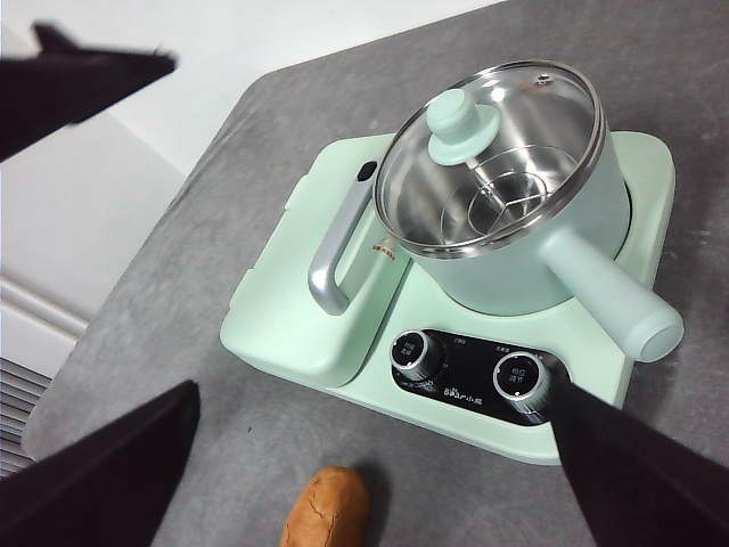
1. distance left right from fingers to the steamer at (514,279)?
3.4 in to the right.
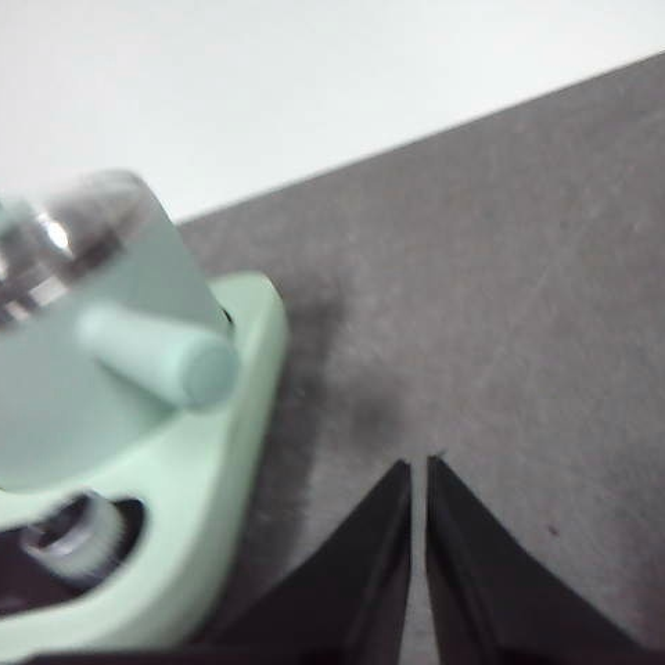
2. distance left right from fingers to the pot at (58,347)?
6.1 in to the left.
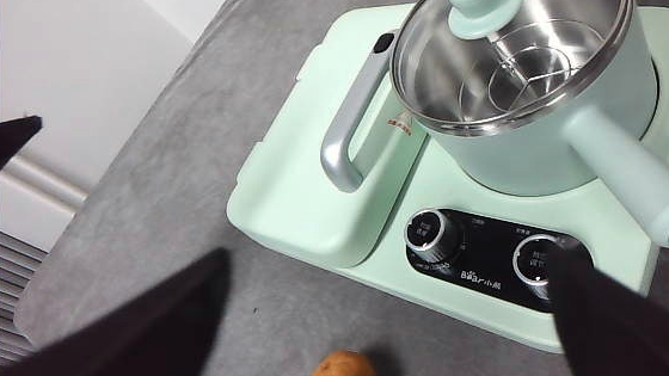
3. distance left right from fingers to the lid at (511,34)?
3.1 in to the right.
